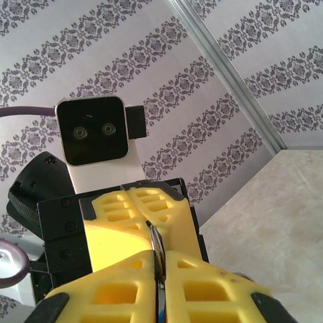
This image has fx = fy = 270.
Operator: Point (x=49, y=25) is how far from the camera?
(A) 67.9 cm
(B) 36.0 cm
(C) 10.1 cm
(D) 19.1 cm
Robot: A
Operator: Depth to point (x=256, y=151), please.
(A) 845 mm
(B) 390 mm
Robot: A
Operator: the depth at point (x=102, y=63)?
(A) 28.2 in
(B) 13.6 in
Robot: A
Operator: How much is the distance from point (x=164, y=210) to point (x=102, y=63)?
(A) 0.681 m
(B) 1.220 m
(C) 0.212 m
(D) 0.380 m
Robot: A
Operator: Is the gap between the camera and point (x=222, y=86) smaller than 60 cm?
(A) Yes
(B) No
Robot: B
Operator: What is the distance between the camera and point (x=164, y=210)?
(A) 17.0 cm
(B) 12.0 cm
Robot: B
